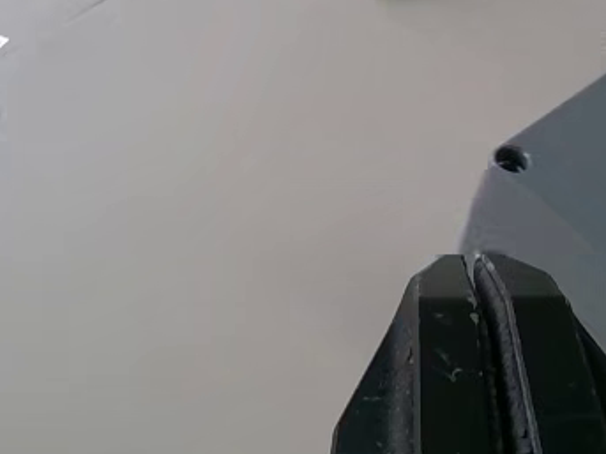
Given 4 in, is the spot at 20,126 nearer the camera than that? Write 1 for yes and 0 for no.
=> 0
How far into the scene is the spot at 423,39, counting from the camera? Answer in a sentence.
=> The camera sees the spot at 423,39 at a depth of 26 cm.
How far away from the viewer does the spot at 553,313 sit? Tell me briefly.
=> The spot at 553,313 is at a depth of 7 cm.
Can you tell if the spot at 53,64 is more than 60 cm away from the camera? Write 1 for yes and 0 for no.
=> 0
